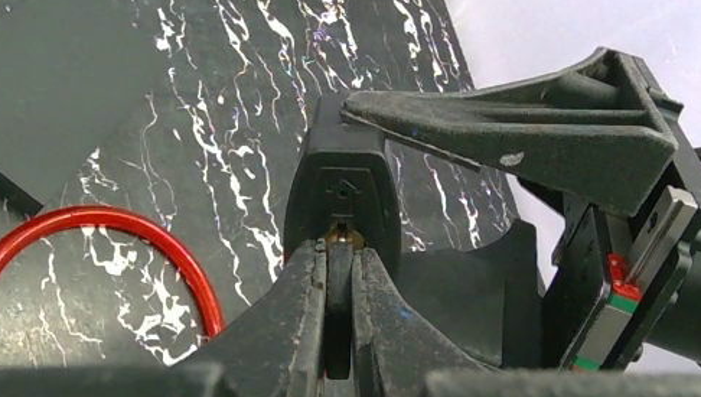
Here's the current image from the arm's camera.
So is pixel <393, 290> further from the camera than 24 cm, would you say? no
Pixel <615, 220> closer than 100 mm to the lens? no
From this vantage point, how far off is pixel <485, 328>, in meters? 0.194 m
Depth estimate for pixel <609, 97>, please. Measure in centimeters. 19.8 cm
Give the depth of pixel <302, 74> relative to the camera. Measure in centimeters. 60.8 cm
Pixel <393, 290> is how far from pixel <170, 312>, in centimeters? 35.6 cm
